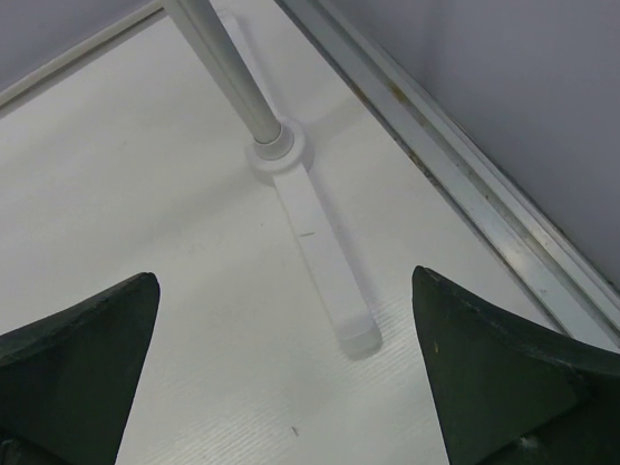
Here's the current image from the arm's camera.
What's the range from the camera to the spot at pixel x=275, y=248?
37.1 cm.
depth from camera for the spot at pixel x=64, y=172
44.4 cm.
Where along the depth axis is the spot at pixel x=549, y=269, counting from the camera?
33.9 cm.
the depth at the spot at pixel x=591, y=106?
27.6 cm.
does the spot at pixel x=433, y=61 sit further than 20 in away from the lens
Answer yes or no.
No.
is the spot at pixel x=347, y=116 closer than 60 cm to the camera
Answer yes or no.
Yes.
